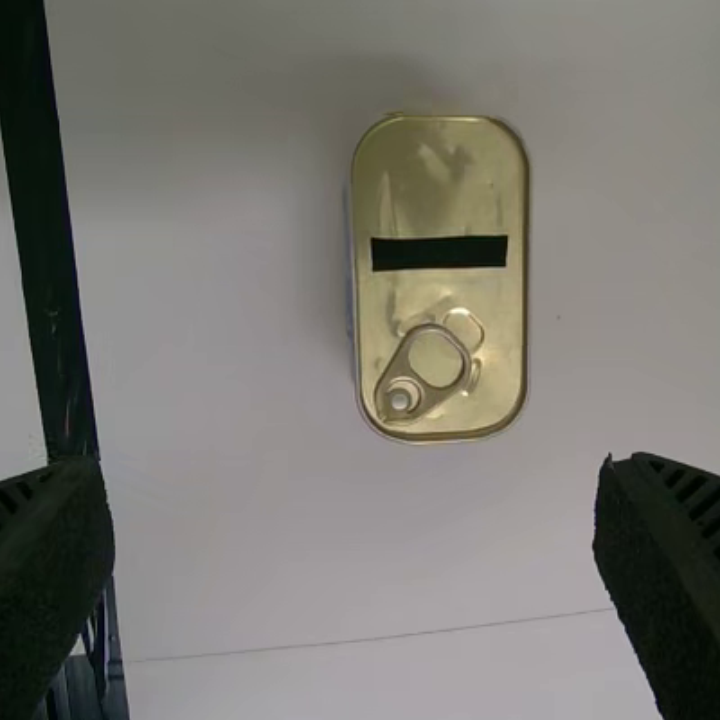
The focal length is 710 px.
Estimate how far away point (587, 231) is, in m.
0.273
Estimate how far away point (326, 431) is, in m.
0.270
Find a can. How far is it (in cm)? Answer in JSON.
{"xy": [436, 193], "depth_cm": 21.6}
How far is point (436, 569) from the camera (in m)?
0.289
